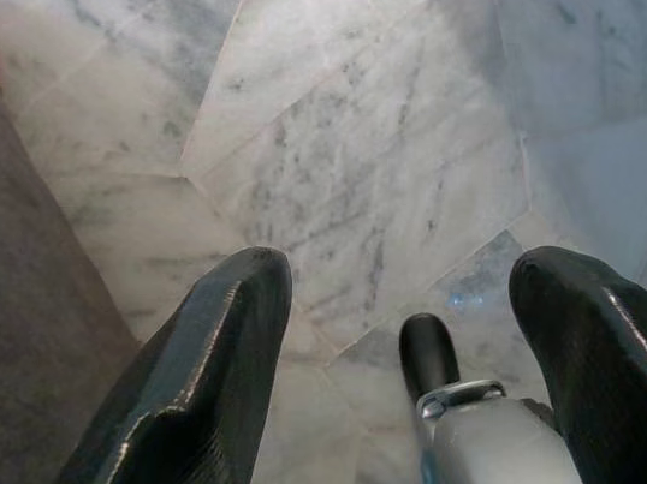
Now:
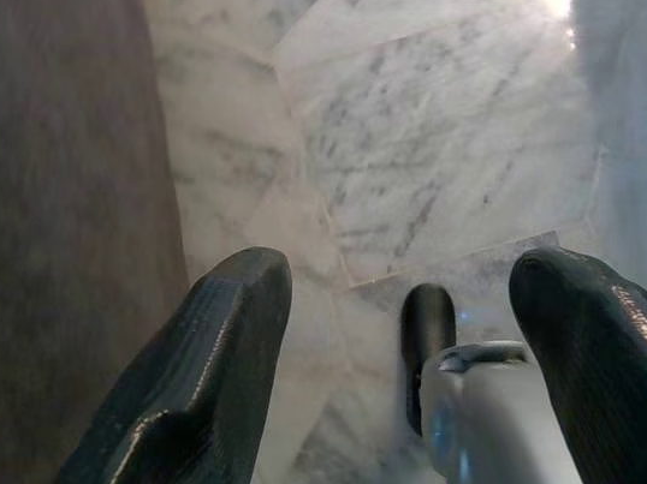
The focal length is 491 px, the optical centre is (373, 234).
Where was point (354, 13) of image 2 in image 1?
[242, 97]
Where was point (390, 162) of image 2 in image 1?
[328, 224]
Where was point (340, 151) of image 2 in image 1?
[279, 232]
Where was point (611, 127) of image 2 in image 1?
[522, 111]
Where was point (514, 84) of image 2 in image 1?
[415, 106]
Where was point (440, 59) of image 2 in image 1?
[337, 109]
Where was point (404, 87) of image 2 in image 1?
[314, 148]
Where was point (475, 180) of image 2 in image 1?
[414, 210]
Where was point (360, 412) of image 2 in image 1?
[390, 469]
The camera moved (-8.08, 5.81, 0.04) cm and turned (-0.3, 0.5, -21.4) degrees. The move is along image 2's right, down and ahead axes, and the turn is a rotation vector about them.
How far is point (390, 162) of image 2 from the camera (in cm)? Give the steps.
Match in image 1: (328, 224)
Lens distortion: small
Corrected for the turn = (328, 224) rotated by (0.3, -0.5, 21.4) degrees = (331, 205)
Shift in x = 331 - 390 = -59 px
Pixels from centre = 331 - 373 = -42 px
Depth = (focal length × move right - pixels from centre × move ahead) / shift = (491 × (-8.08) - (-42) × 0.04) / (-59) = (-3967.28 - (-1.68)) / (-59) = -3965.6 / (-59) = 67.2 cm
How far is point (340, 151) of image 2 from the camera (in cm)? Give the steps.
Match in image 1: (279, 232)
Lens distortion: small
Corrected for the turn = (279, 232) rotated by (0.3, -0.5, 21.4) degrees = (282, 194)
Shift in x = 282 - 340 = -58 px
Pixels from centre = 282 - 373 = -91 px
Depth = (focal length × move right - pixels from centre × move ahead) / shift = (491 × (-8.08) - (-91) × 0.04) / (-58) = (-3967.28 - (-3.64)) / (-58) = -3963.64 / (-58) = 68.3 cm
